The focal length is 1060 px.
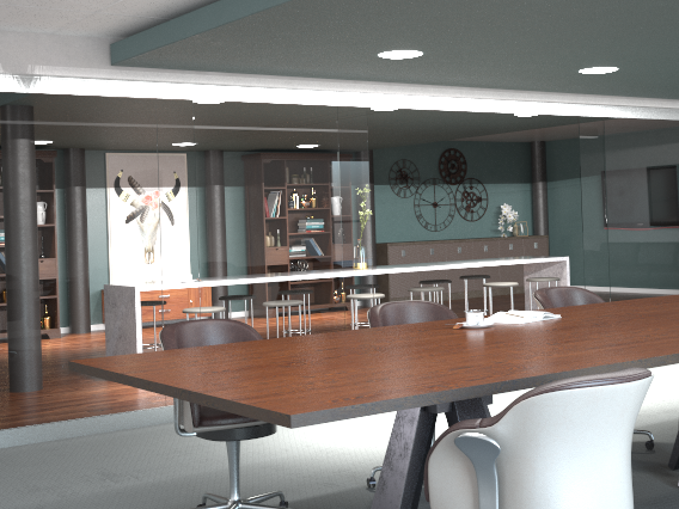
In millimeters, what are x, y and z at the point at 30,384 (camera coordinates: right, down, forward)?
(-1652, 692, 5767)

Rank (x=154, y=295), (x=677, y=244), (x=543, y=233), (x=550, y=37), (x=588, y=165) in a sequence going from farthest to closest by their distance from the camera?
(x=543, y=233), (x=677, y=244), (x=588, y=165), (x=154, y=295), (x=550, y=37)

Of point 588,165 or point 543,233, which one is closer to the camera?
point 588,165

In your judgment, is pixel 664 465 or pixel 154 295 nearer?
pixel 664 465

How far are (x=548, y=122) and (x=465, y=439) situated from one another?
8.30 m

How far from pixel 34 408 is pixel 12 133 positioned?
4.84 feet

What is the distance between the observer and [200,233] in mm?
6320

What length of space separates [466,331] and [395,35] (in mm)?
1880

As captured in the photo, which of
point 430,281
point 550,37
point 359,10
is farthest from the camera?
point 430,281

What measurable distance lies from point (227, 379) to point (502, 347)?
3.12ft

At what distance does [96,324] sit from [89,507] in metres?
1.73

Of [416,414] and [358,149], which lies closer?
[416,414]

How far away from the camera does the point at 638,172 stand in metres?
8.52

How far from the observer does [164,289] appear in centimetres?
620

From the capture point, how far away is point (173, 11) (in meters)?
5.22

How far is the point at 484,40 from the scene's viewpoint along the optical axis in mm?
5385

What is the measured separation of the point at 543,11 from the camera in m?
4.66

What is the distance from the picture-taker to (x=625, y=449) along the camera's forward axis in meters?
2.49

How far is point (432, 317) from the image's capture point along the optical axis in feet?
15.4

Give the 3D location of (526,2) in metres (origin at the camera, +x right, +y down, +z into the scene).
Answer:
(0.80, -1.08, 4.47)

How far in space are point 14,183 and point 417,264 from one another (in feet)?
16.0

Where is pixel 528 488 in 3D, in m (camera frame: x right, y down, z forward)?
(0.43, 0.53, 2.41)

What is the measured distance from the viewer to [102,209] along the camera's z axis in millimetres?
5978
